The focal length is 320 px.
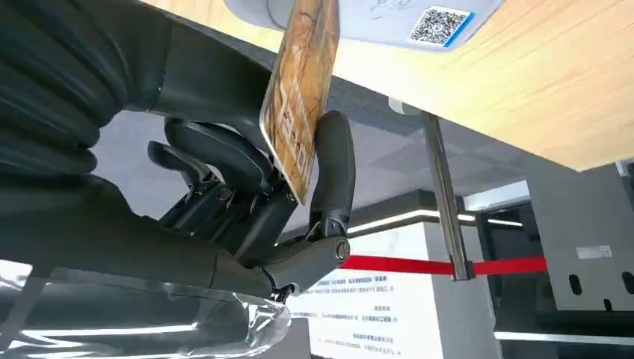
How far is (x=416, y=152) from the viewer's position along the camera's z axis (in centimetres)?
231.0

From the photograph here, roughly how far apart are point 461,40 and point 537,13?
0.075 meters

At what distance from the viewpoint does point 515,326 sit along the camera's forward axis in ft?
2.828

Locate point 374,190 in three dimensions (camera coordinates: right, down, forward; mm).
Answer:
(551, 81, 3169)

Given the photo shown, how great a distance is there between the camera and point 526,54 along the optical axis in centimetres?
23.1

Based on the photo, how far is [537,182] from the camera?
0.936 m

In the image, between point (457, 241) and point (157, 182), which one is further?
point (157, 182)

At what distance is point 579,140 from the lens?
1.239 feet

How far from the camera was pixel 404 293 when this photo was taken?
3.159 m

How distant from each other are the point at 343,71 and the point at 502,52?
11.2cm

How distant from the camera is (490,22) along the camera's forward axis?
201mm

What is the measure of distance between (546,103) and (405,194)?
3.100 meters

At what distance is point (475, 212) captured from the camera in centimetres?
372.2

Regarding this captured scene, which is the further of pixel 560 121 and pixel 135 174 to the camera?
pixel 135 174

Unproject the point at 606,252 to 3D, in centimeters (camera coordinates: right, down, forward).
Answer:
(71.8, 17.5, 79.5)

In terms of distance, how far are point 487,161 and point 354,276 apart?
76.09 inches

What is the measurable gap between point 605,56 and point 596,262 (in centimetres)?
80.1

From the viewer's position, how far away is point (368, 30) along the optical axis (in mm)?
159

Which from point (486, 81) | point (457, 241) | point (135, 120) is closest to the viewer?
point (486, 81)

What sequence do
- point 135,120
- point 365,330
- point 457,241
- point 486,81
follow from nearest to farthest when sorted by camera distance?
point 486,81 < point 457,241 < point 135,120 < point 365,330

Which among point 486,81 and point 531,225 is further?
point 531,225

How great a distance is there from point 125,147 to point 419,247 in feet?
8.438

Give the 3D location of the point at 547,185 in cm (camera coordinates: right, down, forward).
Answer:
(65.6, 0.9, 91.5)
